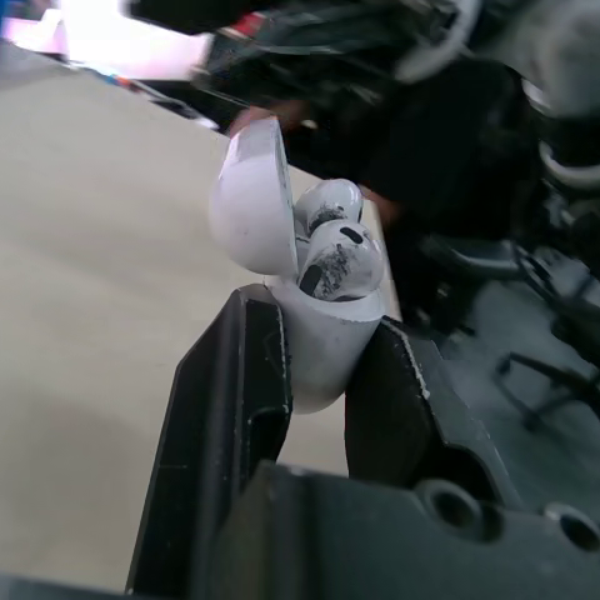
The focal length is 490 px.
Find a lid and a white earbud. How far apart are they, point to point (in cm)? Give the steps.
Lid: pixel (251, 221), depth ~ 7.2 cm
White earbud: pixel (343, 268), depth ~ 7.7 cm
Offset across the image ~ 1.5 cm
Depth offset = 7.7 - 7.2 = 0.5 cm
Total distance = sqrt(offset across the image**2 + depth offset**2) = sqrt(1.5**2 + 0.5**2) = 1.6 cm
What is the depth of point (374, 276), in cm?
7.9
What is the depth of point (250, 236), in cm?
7.3
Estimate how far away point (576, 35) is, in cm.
23.6
